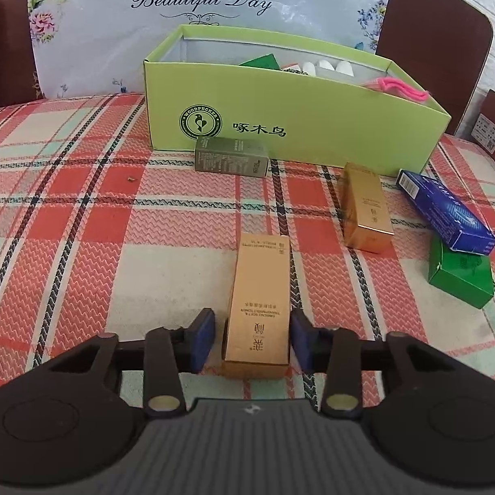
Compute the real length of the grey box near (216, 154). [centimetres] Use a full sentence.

The overall length of the grey box near (216, 154) works out to 5.9 centimetres.

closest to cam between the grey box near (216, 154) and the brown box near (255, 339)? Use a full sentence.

Between the grey box near (216, 154) and the brown box near (255, 339), the one that comes first in depth is the brown box.

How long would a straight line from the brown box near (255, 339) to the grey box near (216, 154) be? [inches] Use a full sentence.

The direct distance between the brown box near (255, 339) and the grey box near (216, 154) works out to 6.2 inches.

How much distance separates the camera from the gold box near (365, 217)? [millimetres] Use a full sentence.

From the lens, the gold box near (365, 217) is about 204 millimetres away.

